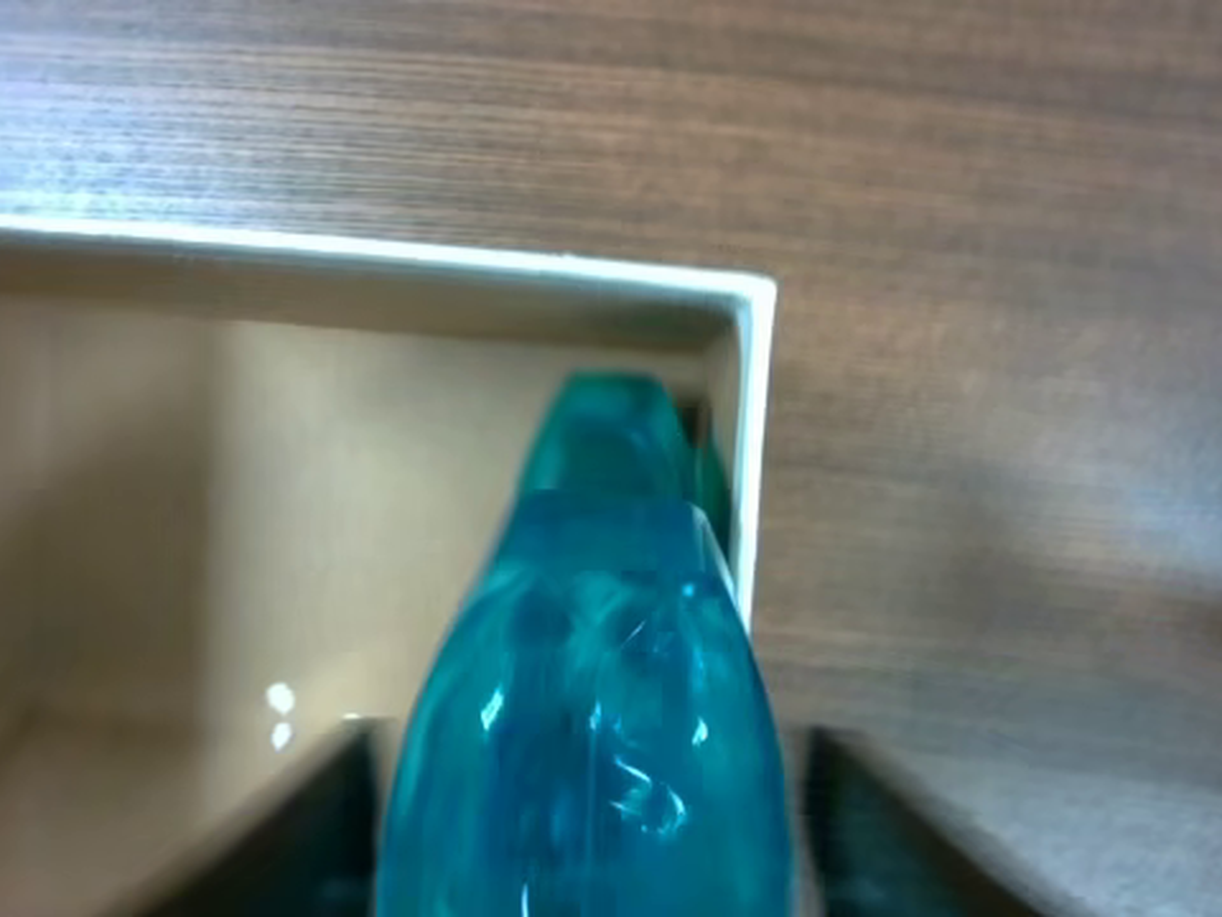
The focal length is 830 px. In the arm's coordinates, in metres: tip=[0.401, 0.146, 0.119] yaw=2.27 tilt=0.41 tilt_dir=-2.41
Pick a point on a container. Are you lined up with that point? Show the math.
Container: pixel (171, 429)
Spot straight below the gripper: (622, 574)
Error right in the picture ~ -0.125 m
Error up in the picture ~ 0.038 m
Picture right, in the arm's axes = (cos(yaw), sin(yaw)) = (cos(2.27), sin(2.27)) = (-0.644, 0.765)
Picture up, in the arm's axes = (-sin(yaw), cos(yaw)) = (-0.765, -0.644)
Move = error right * picture right + error up * picture up = -0.125 * (-0.644, 0.765) + 0.038 * (-0.765, -0.644) = (0.051, -0.120) m
Target = tip + move = (0.401, 0.146) + (0.051, -0.120) = (0.452, 0.026) m
Length of the move = sqrt(0.051**2 + (-0.120)**2) = 0.130 m
Lined up (within 0.02 m)? 0.130 >= 0.02, so no
